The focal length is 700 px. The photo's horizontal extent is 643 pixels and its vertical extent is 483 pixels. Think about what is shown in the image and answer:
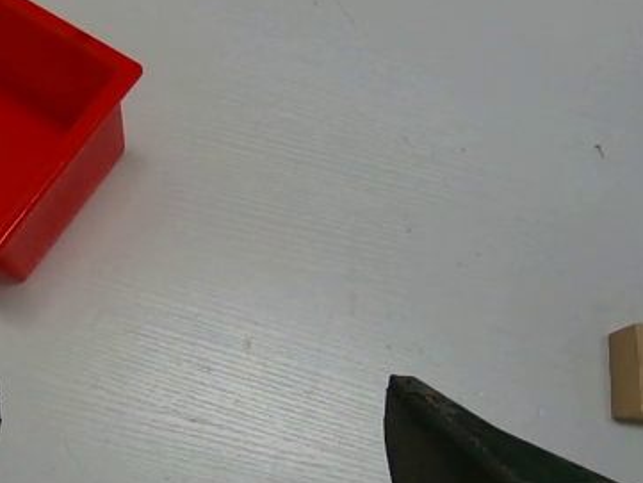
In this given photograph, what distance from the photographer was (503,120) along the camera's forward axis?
0.473 meters

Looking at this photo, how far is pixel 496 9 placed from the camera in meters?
0.505

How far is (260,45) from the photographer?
45.7 cm

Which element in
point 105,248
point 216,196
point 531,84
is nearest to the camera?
point 105,248

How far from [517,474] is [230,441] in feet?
0.945

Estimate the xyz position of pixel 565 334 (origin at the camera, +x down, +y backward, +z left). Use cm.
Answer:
(5.5, -42.5, -13.9)

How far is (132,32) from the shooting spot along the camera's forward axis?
0.442m

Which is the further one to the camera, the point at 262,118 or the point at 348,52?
the point at 348,52

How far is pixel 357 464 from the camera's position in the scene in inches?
14.56

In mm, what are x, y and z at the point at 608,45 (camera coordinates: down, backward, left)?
(-128, -512, -188)

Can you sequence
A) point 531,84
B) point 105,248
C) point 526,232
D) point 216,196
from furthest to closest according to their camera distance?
point 531,84, point 526,232, point 216,196, point 105,248

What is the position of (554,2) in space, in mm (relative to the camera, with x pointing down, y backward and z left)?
(-160, -518, -154)

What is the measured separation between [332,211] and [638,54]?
246 millimetres

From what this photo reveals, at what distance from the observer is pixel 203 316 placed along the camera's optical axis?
0.382 metres

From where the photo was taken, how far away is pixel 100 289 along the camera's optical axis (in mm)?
376

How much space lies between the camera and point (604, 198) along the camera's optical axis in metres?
0.466

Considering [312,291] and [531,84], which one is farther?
[531,84]

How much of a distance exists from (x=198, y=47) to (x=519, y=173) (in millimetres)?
214

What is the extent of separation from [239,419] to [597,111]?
12.09 inches

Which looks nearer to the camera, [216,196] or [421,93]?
[216,196]

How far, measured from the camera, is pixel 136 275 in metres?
0.383

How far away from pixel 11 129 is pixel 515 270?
0.309 meters

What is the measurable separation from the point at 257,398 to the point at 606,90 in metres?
0.310
